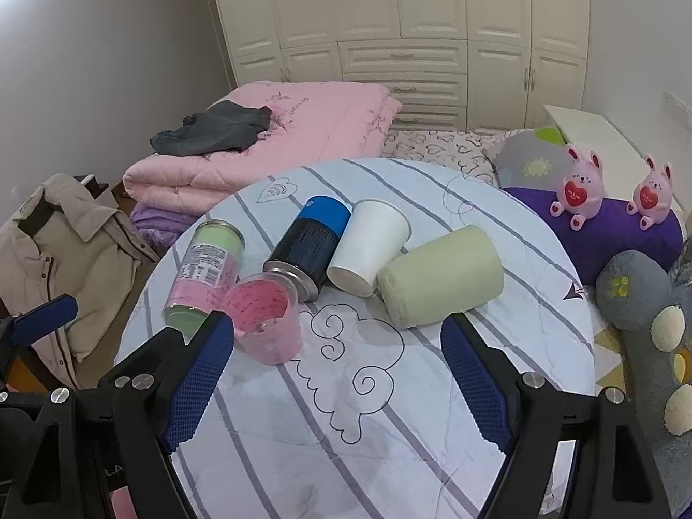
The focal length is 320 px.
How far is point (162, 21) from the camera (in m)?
2.166
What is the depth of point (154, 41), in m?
2.161
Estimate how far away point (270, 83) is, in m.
1.524
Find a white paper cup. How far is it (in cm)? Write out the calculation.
Pixel: (377, 232)
Edge pixels: (350, 294), (390, 204)
Size in the image = sqrt((390 - 350)^2 + (294 - 204)^2) = 98 px
Physical size: about 10.1 cm
Distance from the camera = focal length * physical size / size in the image = 320 * 10.1 / 98 = 33.0 cm
